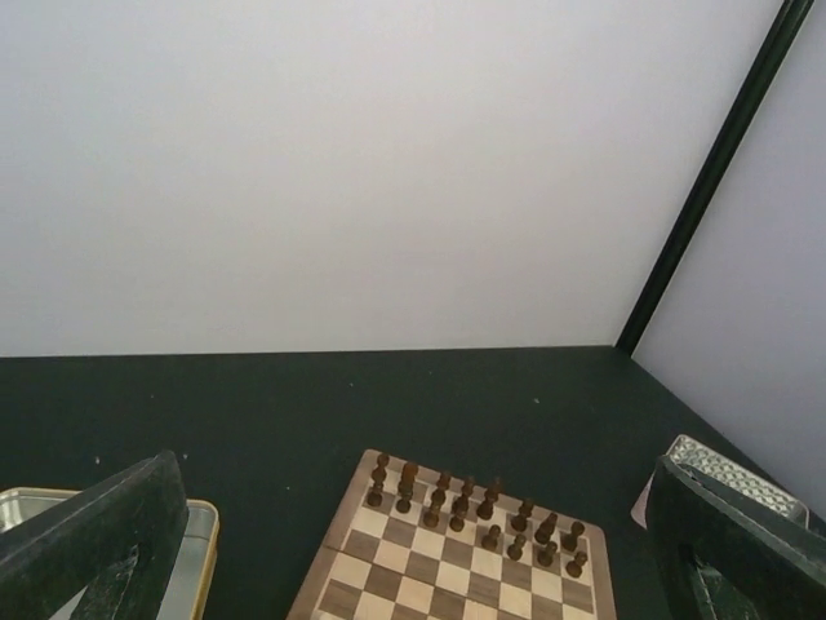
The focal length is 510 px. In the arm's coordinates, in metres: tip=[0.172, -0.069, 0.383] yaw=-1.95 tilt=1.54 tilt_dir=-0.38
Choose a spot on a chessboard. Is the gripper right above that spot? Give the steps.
Chessboard: at (385, 565)
Spot straight below the gripper: below the image
Offset right in the image: about 0.052 m
Offset up in the image: about 0.242 m
Image right, in the arm's axes = (cos(yaw), sin(yaw)) = (cos(-1.95), sin(-1.95)) = (-0.370, -0.929)
Image up, in the arm's axes = (-sin(yaw), cos(yaw)) = (0.929, -0.370)
Move = offset right * image right + offset up * image up = 0.052 * (-0.370, -0.929) + 0.242 * (0.929, -0.370) = (0.206, -0.138) m
Target = tip + move = (0.172, -0.069) + (0.206, -0.138) = (0.378, -0.207) m
Distance to move = sqrt(0.206^2 + (-0.138)^2) = 0.248 m
Lined up (within 0.02 m)? 0.248 >= 0.02, so no
